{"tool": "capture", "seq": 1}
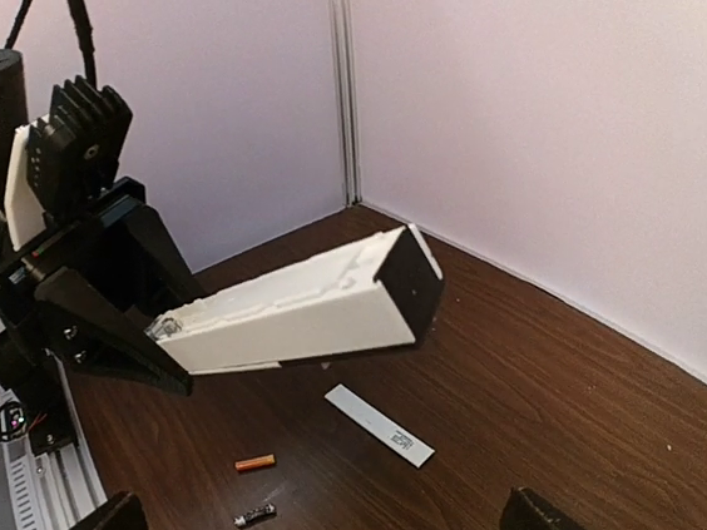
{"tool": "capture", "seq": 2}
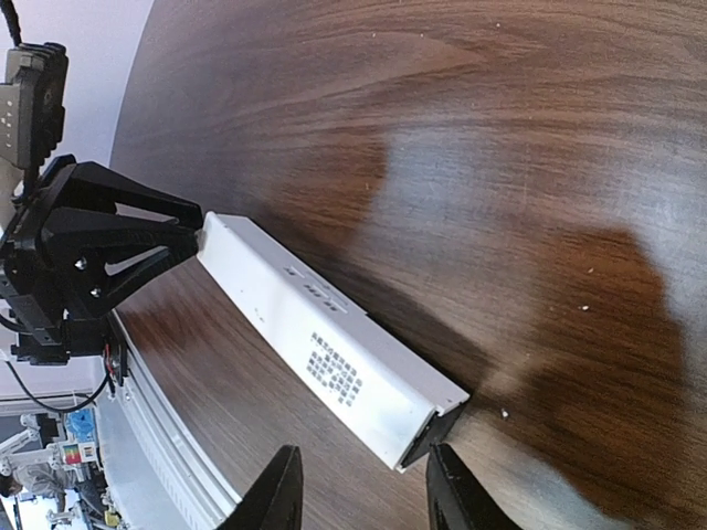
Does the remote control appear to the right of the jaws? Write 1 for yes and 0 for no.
0
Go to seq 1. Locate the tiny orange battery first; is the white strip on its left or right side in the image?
Right.
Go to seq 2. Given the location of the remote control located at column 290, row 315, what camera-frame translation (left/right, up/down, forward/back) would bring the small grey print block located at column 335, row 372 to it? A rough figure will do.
Left 2 centimetres / up 2 centimetres / forward 2 centimetres.
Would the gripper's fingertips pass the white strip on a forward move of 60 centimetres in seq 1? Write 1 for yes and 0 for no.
1
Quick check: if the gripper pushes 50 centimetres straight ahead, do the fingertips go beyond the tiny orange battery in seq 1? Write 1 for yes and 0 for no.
1
